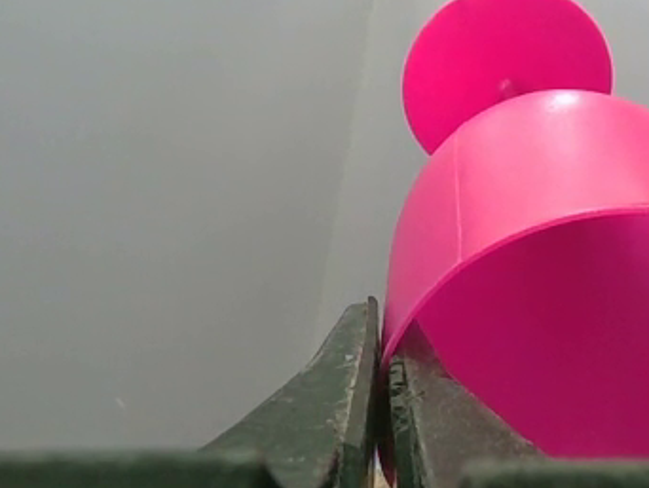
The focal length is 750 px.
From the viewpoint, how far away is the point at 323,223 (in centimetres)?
111.0

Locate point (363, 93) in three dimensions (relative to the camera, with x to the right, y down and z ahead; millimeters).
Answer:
(57, -214, 1058)

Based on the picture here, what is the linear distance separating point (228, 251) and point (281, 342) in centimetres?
19.2

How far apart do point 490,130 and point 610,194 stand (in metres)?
0.051

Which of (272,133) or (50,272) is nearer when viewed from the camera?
(50,272)

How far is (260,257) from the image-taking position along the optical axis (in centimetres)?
101.9

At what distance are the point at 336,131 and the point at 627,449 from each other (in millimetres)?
953

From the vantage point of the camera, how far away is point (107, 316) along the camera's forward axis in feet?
2.741

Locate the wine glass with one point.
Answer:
[613,285]

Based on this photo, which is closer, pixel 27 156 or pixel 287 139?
pixel 27 156

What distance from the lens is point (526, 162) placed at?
13.1 centimetres

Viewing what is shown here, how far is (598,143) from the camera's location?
13.0 centimetres

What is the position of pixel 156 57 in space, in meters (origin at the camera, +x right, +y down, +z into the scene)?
(-0.178, -0.199, 0.811)

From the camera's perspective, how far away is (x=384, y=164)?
3.408 feet

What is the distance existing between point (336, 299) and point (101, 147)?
44.6 centimetres

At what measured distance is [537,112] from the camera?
0.508 feet

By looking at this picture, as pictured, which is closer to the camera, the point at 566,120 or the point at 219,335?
the point at 566,120

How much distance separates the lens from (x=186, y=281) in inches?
36.30
